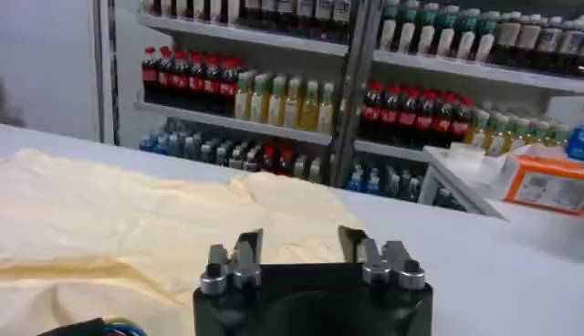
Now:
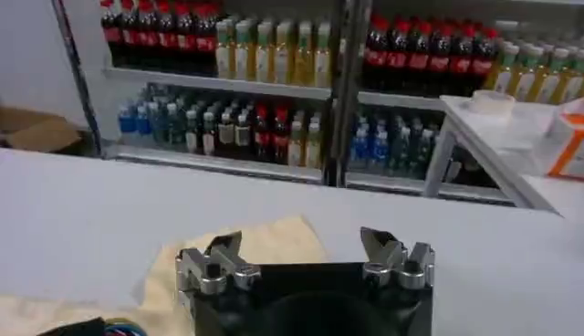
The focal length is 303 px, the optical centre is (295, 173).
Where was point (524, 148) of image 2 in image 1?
[489, 183]
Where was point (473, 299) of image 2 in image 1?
[434, 254]
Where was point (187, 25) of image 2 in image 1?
[214, 73]
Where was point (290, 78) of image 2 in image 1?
[297, 123]
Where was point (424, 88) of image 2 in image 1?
[412, 142]
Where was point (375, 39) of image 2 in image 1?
[371, 98]
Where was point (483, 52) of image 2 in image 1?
[460, 116]
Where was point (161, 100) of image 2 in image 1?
[179, 134]
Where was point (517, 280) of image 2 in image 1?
[468, 249]
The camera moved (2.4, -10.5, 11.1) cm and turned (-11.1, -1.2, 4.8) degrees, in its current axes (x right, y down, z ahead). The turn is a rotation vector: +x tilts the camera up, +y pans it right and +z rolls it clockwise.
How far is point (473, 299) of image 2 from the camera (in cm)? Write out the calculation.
Same point in image 1: (434, 254)
Lens distortion: small
Corrected for the turn = (434, 254) rotated by (11.1, 1.2, -4.8) degrees = (441, 182)
Disparity in y = 182 - 299 = -117 px
Pixels from centre = 182 - 173 = 9 px
Depth = (focal length × move down - pixels from centre × move ahead) / disparity = (303 × (-10.5) - 9 × 11.1) / (-117) = (-3181.5 - 99.9) / (-117) = -3281.4 / (-117) = 28.0 cm
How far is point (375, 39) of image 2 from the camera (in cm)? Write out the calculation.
Same point in image 1: (371, 98)
Lens distortion: small
Corrected for the turn = (371, 98) rotated by (11.1, 1.2, -4.8) degrees = (374, 24)
Disparity in y = 24 - 39 = -15 px
Pixels from centre = 24 - 173 = -149 px
Depth = (focal length × move down - pixels from centre × move ahead) / disparity = (303 × (-10.5) - (-149) × 11.1) / (-15) = (-3181.5 - (-1653.9)) / (-15) = -1527.6 / (-15) = 101.8 cm
